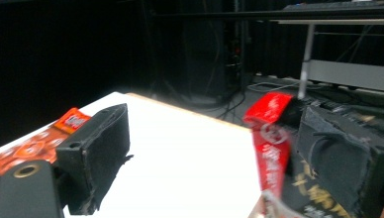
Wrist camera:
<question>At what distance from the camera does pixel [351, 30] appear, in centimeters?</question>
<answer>Approx. 149.4 centimeters</answer>
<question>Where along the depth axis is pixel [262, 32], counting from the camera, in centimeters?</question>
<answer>Approx. 207.5 centimeters</answer>
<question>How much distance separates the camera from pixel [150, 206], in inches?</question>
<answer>Approx. 13.9 inches</answer>
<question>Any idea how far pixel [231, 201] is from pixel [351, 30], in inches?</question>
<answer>Approx. 67.4 inches</answer>
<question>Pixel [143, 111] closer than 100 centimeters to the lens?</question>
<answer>Yes</answer>
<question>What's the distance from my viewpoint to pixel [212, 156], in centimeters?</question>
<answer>Approx. 44.1 centimeters</answer>
